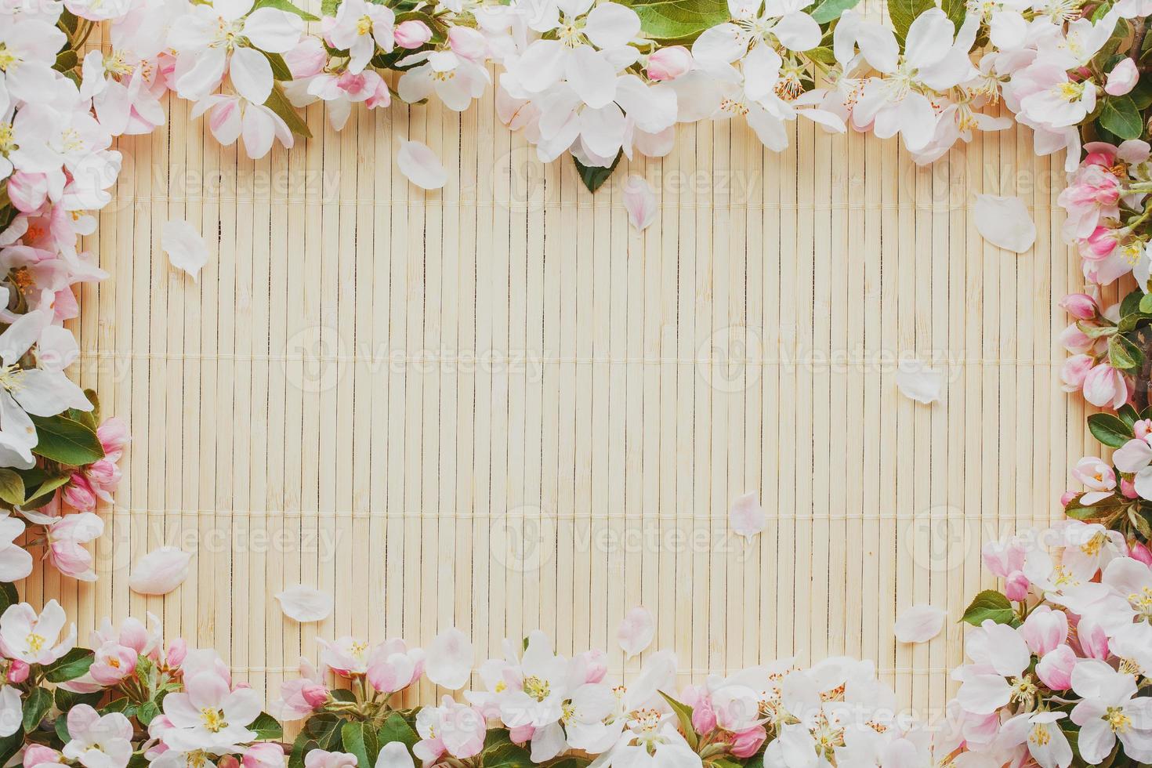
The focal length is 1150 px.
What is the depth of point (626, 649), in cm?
45.3
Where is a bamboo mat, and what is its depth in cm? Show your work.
Position in the image: (571, 388)
Endpoints: (80, 380), (1080, 404)
Apparent span = sqrt((1080 - 80)**2 + (404 - 380)**2) = 1000 px
Physical span ~ 39.9 cm
Distance = focal length * physical span / apparent span = 1150 * 39.9 / 1000 = 45.9 cm
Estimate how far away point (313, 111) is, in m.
0.456
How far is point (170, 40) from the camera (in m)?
0.429
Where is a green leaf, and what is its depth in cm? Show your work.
Position in the image: (66, 441)
Endpoints: (32, 422), (103, 455)
Apparent span = sqrt((103 - 32)**2 + (455 - 422)**2) = 78 px
Physical span ~ 2.9 cm
Distance = focal length * physical span / apparent span = 1150 * 2.9 / 78 = 42.8 cm
